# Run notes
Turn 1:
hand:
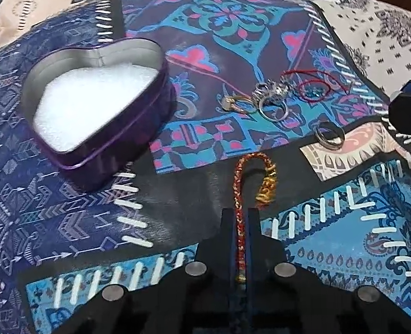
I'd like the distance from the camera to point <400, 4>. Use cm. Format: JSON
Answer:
{"value_cm": 129.9}
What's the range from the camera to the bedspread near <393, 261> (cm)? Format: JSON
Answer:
{"value_cm": 10.3}
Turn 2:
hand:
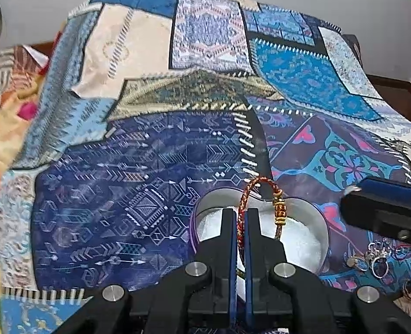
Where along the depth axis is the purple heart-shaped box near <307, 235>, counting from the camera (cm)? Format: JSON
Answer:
{"value_cm": 18.8}
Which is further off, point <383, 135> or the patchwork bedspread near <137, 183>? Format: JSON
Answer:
{"value": "point <383, 135>"}
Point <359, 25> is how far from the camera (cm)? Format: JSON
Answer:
{"value_cm": 134.0}
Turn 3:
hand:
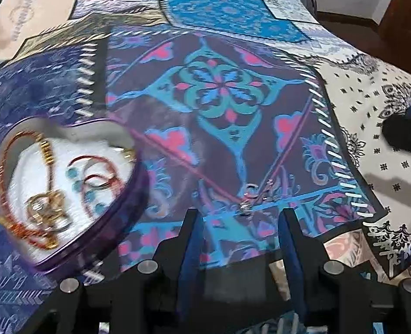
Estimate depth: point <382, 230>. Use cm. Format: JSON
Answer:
{"value_cm": 17.3}
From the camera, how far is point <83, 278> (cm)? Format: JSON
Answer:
{"value_cm": 13.5}
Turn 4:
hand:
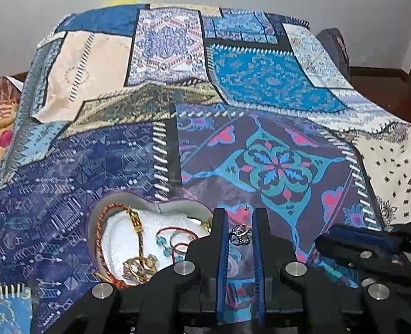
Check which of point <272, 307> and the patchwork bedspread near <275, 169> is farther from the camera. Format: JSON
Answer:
{"value": "patchwork bedspread near <275, 169>"}
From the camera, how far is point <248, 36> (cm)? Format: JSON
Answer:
{"value_cm": 61.7}
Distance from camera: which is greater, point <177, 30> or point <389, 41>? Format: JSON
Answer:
{"value": "point <389, 41>"}
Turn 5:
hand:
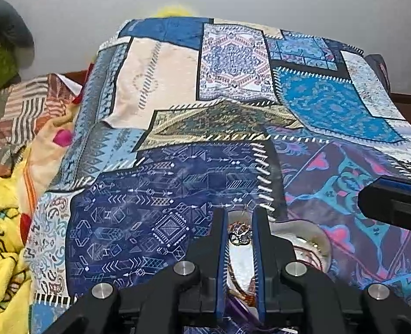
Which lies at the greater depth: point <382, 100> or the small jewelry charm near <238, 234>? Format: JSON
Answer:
{"value": "point <382, 100>"}
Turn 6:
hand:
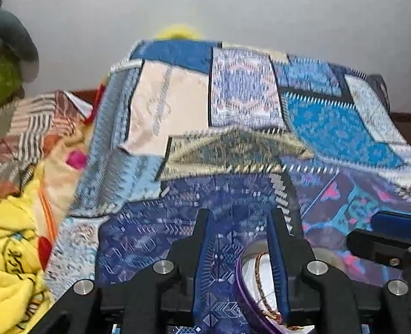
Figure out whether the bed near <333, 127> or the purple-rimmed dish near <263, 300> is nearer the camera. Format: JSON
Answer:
{"value": "purple-rimmed dish"}
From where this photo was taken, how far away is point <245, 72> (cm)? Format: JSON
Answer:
{"value_cm": 66.6}
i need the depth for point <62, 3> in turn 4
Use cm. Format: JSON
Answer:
{"value_cm": 105.8}
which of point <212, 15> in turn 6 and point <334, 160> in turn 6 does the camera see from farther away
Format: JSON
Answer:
{"value": "point <212, 15> in turn 6"}
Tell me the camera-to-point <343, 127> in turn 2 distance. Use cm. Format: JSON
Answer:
{"value_cm": 30.7}
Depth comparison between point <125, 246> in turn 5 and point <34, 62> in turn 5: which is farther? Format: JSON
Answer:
{"value": "point <34, 62> in turn 5"}
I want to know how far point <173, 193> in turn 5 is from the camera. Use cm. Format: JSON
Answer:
{"value_cm": 26.3}
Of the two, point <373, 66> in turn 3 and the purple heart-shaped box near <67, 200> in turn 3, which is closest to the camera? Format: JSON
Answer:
{"value": "purple heart-shaped box near <67, 200> in turn 3"}
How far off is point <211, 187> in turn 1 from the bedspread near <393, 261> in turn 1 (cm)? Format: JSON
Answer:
{"value_cm": 10.4}
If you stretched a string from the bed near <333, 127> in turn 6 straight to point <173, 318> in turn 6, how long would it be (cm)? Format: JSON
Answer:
{"value_cm": 60.7}
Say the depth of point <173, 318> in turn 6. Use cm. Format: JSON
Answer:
{"value_cm": 7.2}
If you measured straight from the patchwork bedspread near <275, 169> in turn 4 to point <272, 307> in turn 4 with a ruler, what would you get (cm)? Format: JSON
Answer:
{"value_cm": 19.5}
